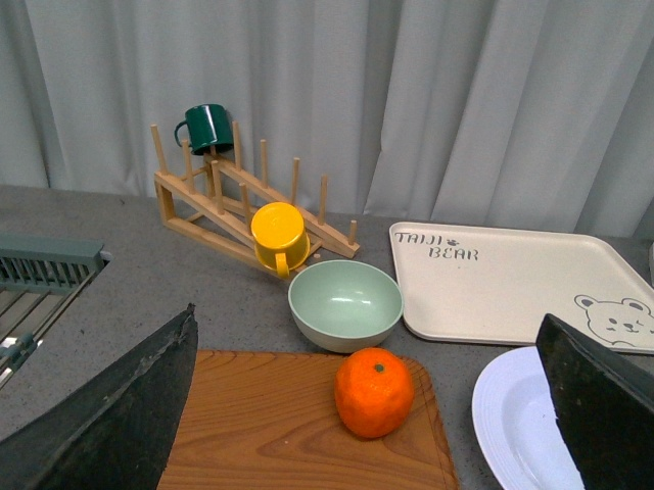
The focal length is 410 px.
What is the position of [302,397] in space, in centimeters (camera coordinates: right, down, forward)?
(-2.4, 14.9, 41.5)

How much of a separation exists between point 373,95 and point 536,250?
38.3 centimetres

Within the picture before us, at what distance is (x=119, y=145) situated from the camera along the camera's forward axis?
29.49 inches

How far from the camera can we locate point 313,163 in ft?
2.34

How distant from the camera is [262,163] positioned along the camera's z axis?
68.0 cm

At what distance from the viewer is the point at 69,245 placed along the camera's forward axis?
2.069ft

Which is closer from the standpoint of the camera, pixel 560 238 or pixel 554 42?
pixel 554 42

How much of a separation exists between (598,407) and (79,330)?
54.8 centimetres

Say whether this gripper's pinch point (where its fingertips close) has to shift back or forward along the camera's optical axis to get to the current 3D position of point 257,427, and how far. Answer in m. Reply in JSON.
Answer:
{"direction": "forward", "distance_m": 0.283}

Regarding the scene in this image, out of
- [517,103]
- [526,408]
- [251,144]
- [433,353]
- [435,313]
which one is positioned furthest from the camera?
[251,144]

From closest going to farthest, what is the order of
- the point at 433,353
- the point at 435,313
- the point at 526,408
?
the point at 526,408 → the point at 433,353 → the point at 435,313

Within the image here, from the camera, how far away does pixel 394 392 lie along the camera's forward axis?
35.4 cm

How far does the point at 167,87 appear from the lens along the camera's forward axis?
677mm

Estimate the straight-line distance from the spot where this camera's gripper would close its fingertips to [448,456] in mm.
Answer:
338

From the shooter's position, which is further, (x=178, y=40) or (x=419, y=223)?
(x=419, y=223)

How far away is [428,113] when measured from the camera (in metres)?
0.66

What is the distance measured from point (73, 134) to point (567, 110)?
84.1cm

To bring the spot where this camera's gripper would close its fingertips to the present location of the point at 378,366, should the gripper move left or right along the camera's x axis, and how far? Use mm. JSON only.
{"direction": "right", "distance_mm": 37}

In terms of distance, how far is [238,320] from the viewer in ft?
1.71

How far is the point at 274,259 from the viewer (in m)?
0.53

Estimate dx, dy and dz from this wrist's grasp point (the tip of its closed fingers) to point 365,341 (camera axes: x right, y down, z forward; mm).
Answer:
(31, 78, 335)

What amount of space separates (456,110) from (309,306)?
0.41m

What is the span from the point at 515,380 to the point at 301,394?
0.23 metres

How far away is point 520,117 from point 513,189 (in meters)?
0.12

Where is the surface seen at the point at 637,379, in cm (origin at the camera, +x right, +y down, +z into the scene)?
(5.7, 2.3, 7.4)

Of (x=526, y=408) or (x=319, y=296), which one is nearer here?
(x=526, y=408)

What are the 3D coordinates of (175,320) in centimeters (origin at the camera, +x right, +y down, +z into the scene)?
(-3.4, 1.6, 9.3)
